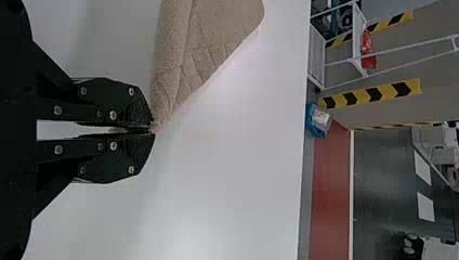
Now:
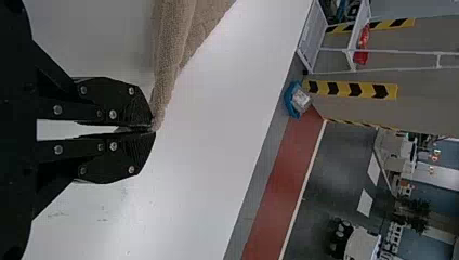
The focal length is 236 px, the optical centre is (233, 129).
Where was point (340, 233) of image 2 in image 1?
[409, 249]
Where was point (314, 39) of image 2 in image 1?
[316, 58]
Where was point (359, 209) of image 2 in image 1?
[422, 216]
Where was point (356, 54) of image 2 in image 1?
[364, 60]
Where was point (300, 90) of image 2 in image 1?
[317, 109]
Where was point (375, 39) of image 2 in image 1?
[377, 41]
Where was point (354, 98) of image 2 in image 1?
[376, 102]
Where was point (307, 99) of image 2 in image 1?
[328, 116]
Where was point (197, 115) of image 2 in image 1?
[228, 183]
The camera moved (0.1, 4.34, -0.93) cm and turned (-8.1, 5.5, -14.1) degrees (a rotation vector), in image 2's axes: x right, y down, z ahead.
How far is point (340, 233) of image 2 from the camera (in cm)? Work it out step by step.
Match in image 1: (409, 249)
Lens distortion: small
With the camera's turn undone = (409, 249) rotated by (8.1, -5.5, 14.1) degrees = (340, 236)
Parallax in y = 236 - 233 = 3 px, too small to triangulate
Estimated depth: about 425.1 cm
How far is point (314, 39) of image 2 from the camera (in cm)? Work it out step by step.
Match in image 1: (316, 58)
Lens distortion: small
With the camera's turn undone = (316, 58) rotated by (8.1, -5.5, 14.1) degrees = (314, 44)
Parallax in y = 44 - 39 = 5 px, too small to triangulate
Estimated depth: about 219.0 cm
